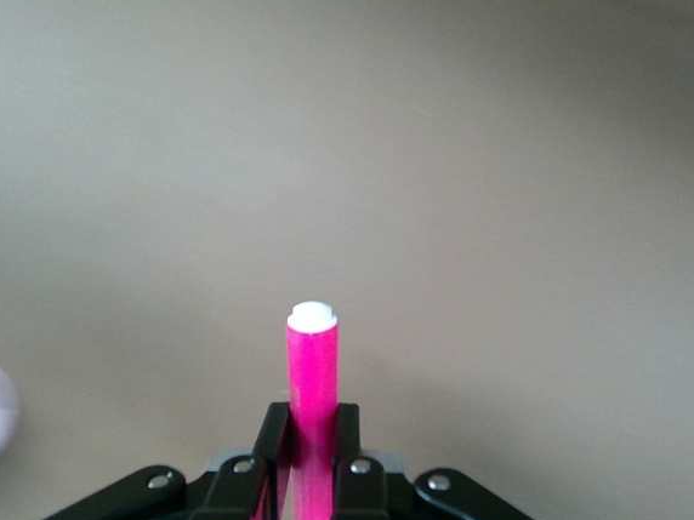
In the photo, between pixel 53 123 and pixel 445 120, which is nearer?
pixel 445 120

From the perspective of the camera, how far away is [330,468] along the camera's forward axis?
14.6 centimetres

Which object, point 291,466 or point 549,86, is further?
point 549,86

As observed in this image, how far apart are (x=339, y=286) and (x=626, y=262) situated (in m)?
0.20

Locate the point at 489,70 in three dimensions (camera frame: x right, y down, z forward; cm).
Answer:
(10.2, -13.5, 33.4)

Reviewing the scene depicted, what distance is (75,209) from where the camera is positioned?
35.8 centimetres

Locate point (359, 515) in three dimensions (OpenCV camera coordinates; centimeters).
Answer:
(0.3, 5.1, 9.3)

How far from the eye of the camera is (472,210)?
0.33 metres

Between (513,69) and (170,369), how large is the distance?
0.33 meters

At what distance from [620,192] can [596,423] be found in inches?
6.20

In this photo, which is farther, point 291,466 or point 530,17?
point 530,17

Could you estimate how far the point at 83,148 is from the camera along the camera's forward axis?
1.187 ft

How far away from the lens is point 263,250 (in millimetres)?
341

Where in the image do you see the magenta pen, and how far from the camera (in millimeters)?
(313,359), 138 millimeters

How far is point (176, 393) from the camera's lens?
1.114 feet

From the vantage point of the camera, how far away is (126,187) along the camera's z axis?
0.35 m

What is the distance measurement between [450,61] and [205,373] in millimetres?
287

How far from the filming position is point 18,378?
1.155 feet
